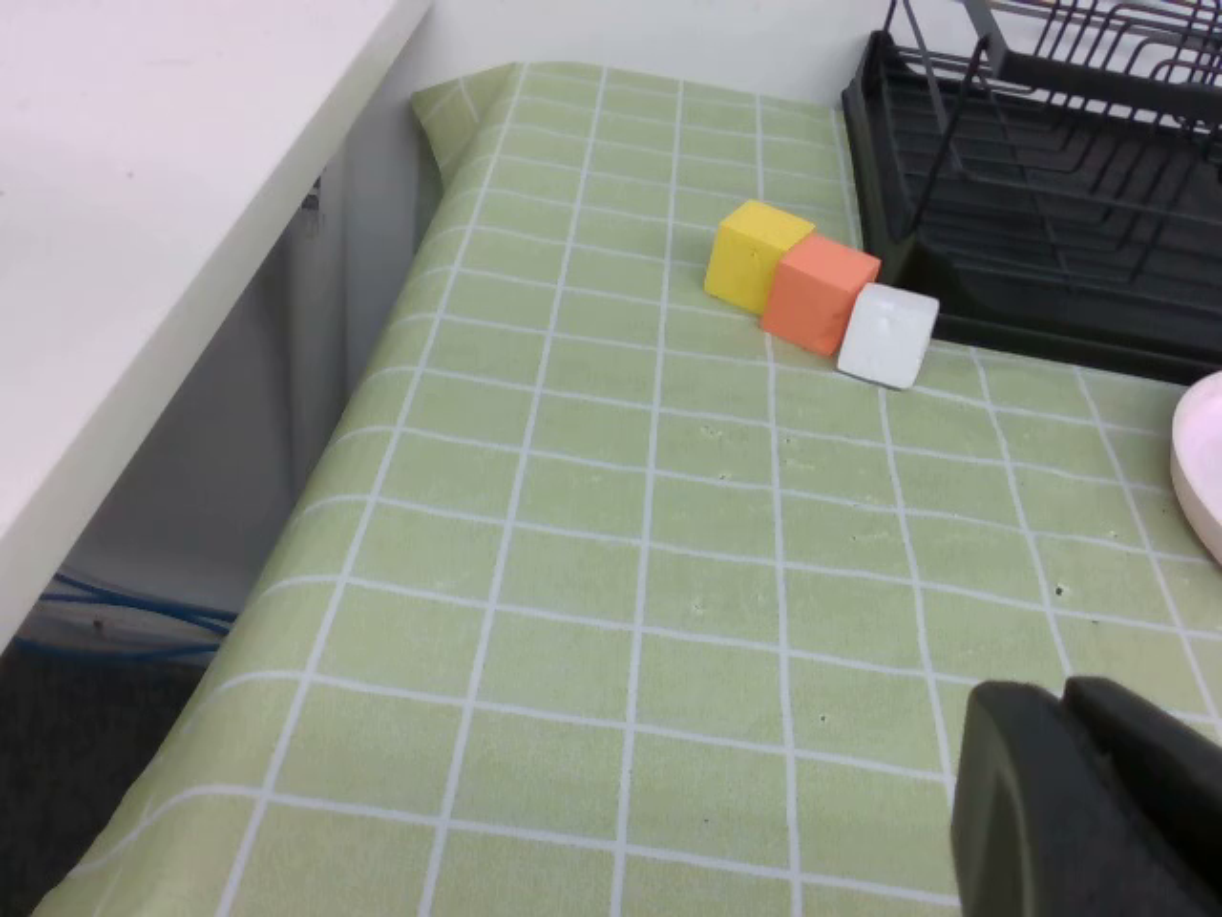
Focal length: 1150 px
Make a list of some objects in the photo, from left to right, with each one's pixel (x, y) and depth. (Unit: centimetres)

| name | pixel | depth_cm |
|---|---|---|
| yellow cube | [751, 241] | 51.7 |
| orange cube | [818, 283] | 49.7 |
| white cube | [888, 335] | 48.8 |
| black dish rack | [1054, 184] | 67.8 |
| pink bowl | [1196, 451] | 49.3 |

